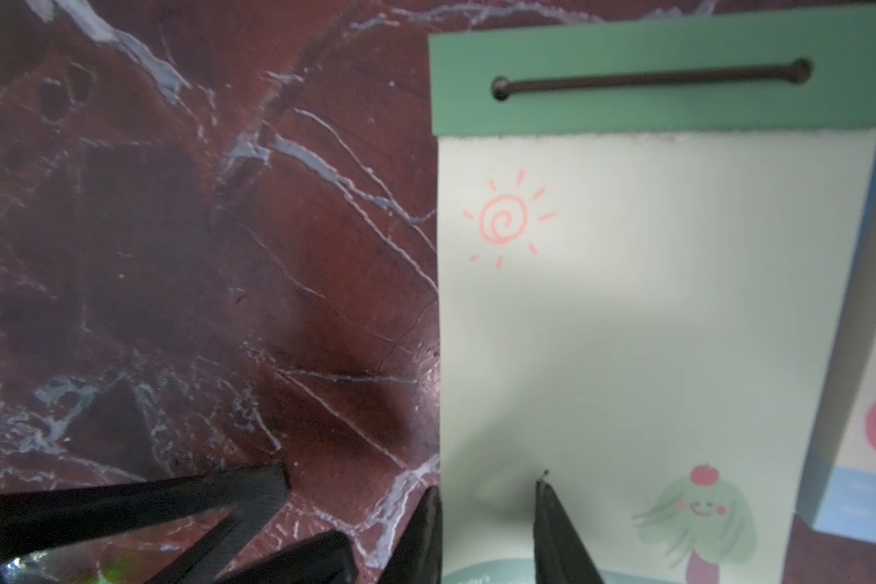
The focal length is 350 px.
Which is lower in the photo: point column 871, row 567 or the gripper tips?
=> Point column 871, row 567 is lower in the photo.
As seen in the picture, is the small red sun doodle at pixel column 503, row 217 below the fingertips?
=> No.
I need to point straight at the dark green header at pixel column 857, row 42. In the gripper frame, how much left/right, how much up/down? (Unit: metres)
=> To line the gripper up with the dark green header at pixel column 857, row 42 in its own frame, it should move 0.070 metres to the right and 0.100 metres up.
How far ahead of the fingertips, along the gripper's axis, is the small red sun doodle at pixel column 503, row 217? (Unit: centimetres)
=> 2.7 centimetres from the fingertips.
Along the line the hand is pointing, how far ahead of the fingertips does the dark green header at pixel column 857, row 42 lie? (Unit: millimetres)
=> Roughly 18 millimetres.
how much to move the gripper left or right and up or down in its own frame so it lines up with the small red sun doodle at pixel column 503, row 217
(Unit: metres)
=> It's 0.003 metres to the right and 0.066 metres up.
